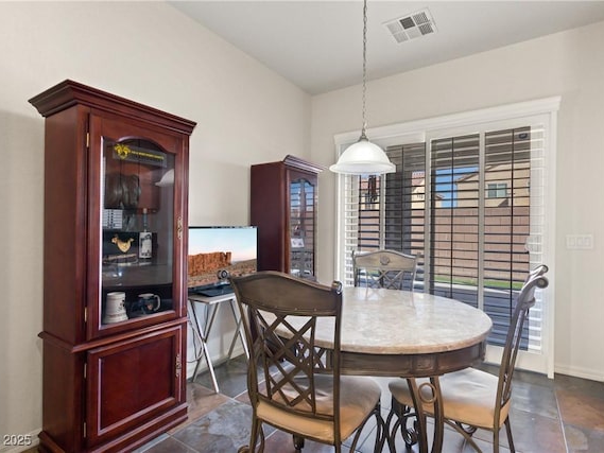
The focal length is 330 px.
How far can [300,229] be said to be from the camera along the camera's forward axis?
3.36 meters

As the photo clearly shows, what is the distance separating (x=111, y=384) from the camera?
177cm

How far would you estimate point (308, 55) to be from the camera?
10.6 ft

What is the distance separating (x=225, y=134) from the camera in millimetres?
3044

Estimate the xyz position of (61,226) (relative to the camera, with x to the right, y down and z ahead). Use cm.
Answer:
(-124, 0, 175)

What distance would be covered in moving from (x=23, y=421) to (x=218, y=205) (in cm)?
184

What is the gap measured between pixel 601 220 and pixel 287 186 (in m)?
2.62

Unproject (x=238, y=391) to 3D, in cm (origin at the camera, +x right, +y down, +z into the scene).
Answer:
(-47, 122, 247)

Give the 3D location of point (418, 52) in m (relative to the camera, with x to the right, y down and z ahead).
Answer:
(1.11, -1.66, 3.12)

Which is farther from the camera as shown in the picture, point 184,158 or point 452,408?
point 184,158

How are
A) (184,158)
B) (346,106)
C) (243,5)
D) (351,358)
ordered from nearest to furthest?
(351,358) < (184,158) < (243,5) < (346,106)

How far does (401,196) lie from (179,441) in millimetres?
2860

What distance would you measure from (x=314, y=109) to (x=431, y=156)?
162 cm

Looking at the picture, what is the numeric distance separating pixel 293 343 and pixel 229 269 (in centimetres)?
158

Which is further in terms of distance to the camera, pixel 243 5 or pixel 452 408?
pixel 243 5

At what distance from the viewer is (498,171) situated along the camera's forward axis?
299 cm

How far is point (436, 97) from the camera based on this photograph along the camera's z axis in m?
3.35

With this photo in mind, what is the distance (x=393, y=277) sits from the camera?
2.73 metres

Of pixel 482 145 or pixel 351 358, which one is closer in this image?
pixel 351 358

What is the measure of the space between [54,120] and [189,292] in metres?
1.37

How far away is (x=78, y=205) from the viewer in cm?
165

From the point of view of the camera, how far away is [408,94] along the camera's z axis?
352 cm

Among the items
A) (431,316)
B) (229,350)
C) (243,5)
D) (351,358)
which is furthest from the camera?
(229,350)
